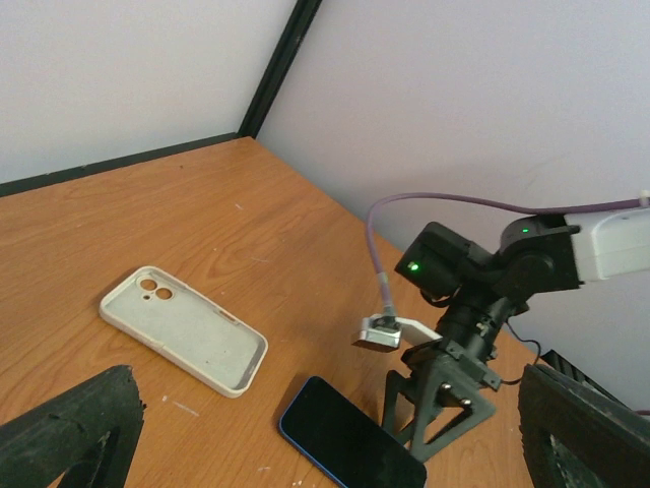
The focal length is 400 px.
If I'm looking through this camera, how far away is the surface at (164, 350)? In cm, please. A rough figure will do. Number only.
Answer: 34
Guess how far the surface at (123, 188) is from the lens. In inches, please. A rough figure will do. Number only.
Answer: 19
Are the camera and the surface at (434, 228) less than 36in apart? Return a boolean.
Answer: True
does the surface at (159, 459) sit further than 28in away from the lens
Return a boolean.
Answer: False
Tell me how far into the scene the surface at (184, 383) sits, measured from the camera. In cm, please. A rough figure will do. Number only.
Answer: 34
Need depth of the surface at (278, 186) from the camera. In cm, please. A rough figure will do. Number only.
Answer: 68
